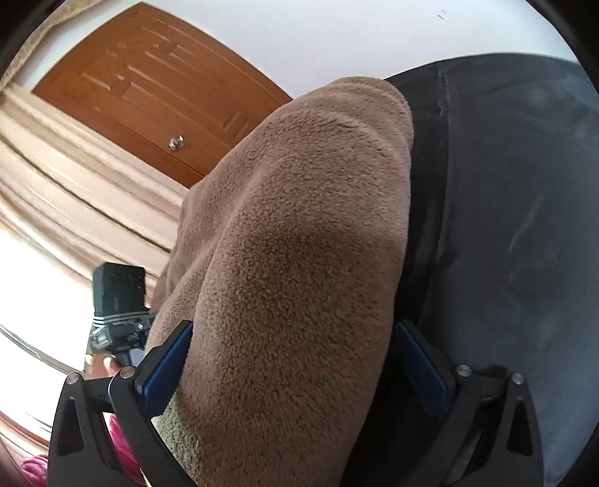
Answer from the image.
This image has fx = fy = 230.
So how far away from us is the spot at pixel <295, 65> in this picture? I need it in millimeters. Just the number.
1228
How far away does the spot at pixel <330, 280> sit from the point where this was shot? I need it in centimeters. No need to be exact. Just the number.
8
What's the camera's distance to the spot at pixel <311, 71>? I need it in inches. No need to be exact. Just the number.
49
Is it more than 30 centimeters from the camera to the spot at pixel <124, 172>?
yes
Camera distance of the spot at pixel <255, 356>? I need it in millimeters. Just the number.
69
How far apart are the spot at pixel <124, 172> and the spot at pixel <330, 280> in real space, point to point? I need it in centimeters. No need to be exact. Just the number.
113
